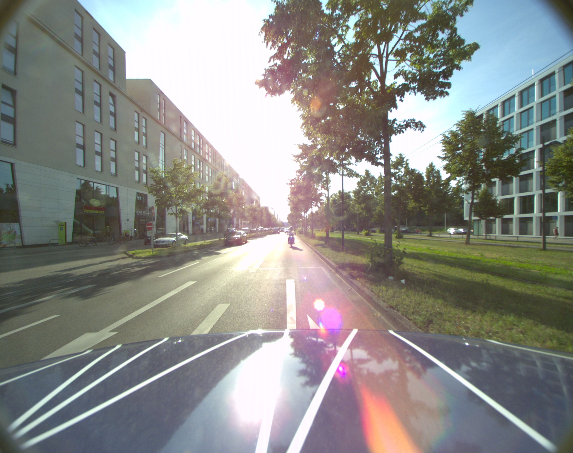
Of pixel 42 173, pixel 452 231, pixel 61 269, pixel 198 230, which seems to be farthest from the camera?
pixel 452 231

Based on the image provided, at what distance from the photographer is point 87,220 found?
24.3 meters

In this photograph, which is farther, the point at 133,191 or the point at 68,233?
the point at 133,191

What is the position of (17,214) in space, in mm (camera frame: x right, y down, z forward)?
(-21849, -1129, 16278)

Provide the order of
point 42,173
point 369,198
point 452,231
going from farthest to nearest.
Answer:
point 452,231 → point 369,198 → point 42,173

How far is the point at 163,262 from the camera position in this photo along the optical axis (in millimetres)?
11263

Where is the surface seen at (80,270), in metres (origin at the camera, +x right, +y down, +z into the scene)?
(-9.43, 1.91, 9.17)

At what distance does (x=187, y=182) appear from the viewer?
15264 millimetres

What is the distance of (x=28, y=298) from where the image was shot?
5.45 metres

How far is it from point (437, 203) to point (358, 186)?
12806 millimetres

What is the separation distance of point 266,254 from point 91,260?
10.6 metres

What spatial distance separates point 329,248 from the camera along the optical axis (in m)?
14.0

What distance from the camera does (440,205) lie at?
3216 centimetres

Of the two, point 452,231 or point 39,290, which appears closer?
point 39,290

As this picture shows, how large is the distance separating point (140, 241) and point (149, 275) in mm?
23564

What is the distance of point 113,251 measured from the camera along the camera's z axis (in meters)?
16.6

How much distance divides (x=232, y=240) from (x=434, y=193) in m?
32.5

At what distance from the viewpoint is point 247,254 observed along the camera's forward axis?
1341 centimetres

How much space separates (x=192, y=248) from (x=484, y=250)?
20857mm

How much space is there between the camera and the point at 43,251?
1579 cm

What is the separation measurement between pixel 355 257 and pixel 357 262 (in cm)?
139

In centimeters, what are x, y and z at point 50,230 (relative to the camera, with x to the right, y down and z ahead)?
(-2177, 18, 1850)

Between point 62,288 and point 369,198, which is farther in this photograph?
point 369,198
